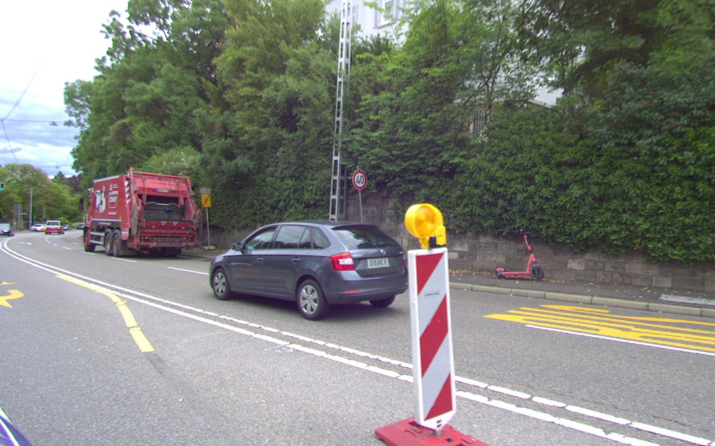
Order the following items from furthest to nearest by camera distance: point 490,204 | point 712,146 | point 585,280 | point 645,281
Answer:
point 490,204, point 585,280, point 645,281, point 712,146

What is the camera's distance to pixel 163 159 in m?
25.6

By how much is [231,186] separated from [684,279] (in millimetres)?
17239

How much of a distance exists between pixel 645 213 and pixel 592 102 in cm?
257

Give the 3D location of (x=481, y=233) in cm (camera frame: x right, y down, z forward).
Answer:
(327, 27, 1210)

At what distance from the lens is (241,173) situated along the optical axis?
1937cm

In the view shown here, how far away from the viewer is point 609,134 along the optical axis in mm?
9021

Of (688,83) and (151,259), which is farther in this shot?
(151,259)

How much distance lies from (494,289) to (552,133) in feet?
11.9

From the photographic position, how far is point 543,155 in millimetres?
10212

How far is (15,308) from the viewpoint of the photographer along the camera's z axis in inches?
316

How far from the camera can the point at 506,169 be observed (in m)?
11.0

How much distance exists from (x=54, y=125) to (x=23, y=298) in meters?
31.4

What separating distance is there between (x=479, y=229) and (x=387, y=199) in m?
3.59

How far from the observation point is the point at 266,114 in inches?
699

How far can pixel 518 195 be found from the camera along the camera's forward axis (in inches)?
429

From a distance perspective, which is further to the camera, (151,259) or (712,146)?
(151,259)

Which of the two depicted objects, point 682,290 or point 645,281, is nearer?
point 682,290

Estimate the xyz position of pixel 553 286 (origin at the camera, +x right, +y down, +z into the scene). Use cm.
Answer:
(419, 131, 972)

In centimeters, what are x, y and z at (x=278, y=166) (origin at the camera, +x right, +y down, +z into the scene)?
(-301, -213, 1798)

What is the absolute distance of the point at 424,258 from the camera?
6.13m

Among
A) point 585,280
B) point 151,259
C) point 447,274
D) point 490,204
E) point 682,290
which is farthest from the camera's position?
point 151,259

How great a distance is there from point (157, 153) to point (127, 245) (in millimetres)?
10075
